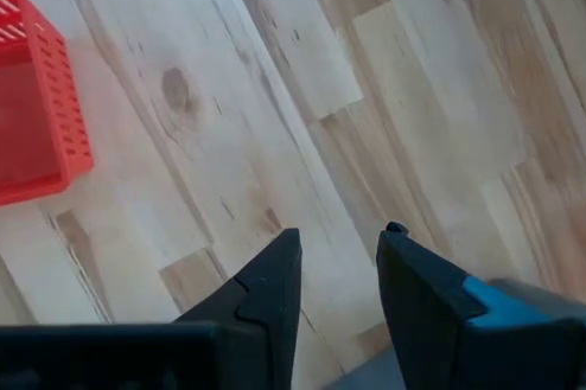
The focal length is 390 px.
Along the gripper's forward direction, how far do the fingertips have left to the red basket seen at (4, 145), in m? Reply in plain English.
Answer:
Approximately 0.142 metres.
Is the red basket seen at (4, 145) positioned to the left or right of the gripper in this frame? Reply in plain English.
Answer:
The answer is left.
